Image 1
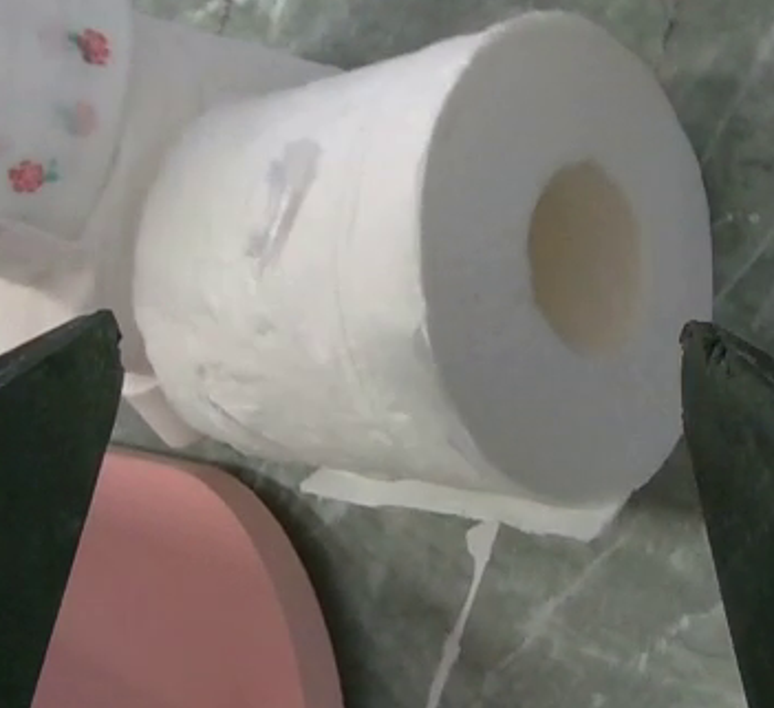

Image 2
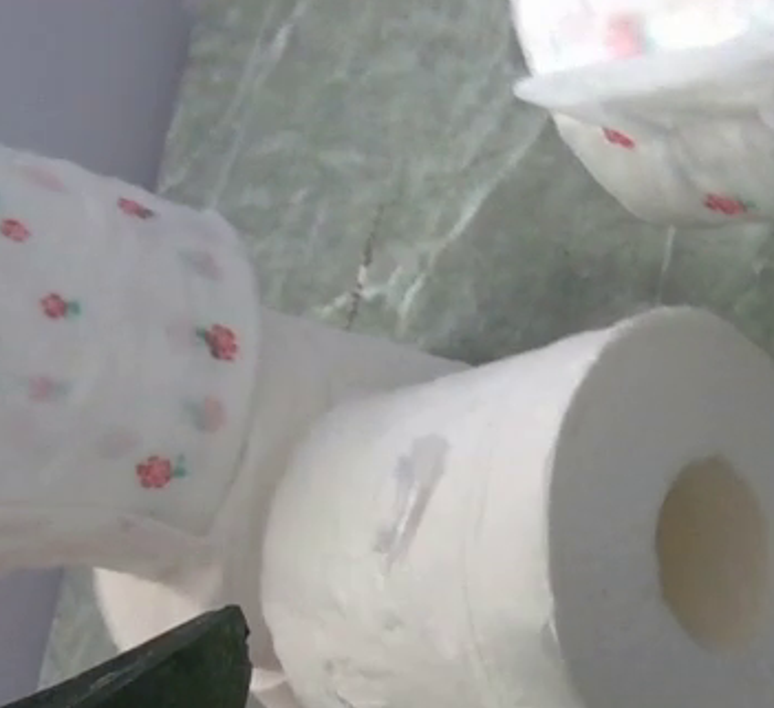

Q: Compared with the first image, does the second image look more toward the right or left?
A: Left.
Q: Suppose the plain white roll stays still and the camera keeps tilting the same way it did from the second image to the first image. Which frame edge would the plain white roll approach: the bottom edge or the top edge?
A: The top edge.
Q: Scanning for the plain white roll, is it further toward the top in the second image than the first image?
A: No.
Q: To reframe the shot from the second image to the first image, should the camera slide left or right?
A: Right.
